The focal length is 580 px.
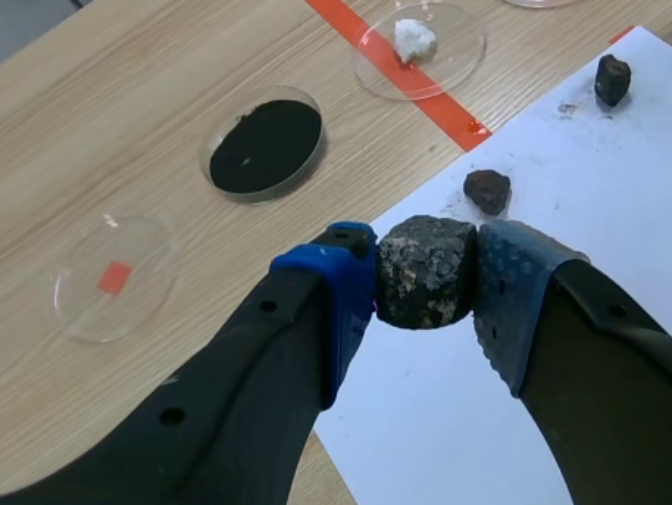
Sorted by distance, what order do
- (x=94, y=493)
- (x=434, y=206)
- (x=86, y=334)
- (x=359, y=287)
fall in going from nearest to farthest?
1. (x=94, y=493)
2. (x=359, y=287)
3. (x=434, y=206)
4. (x=86, y=334)

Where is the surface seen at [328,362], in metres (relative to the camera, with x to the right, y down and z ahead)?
(-0.001, 0.023, 0.122)

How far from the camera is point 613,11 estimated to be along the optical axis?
1.185 feet

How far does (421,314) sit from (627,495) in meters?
0.061

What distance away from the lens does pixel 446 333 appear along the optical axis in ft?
0.982

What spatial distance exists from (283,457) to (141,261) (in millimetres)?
311

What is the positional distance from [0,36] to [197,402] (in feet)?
4.024

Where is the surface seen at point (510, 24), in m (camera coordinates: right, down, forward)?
(0.119, -0.155, 0.383)

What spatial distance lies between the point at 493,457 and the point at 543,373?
0.172 metres

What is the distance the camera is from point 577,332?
98 millimetres

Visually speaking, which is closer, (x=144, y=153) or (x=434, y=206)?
(x=434, y=206)

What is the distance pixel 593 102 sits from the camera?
333 millimetres

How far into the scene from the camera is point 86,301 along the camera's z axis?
388 millimetres

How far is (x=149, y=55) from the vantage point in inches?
19.34

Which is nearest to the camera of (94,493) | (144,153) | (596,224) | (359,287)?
(94,493)

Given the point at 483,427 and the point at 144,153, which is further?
the point at 144,153

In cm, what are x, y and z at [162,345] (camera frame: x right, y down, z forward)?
(-10.3, 5.5, 35.3)

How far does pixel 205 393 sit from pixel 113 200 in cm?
37.6

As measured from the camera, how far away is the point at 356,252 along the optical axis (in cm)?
12.9

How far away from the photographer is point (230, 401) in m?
0.079

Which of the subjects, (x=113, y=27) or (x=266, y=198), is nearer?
(x=266, y=198)

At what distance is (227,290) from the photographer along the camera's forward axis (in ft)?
1.168
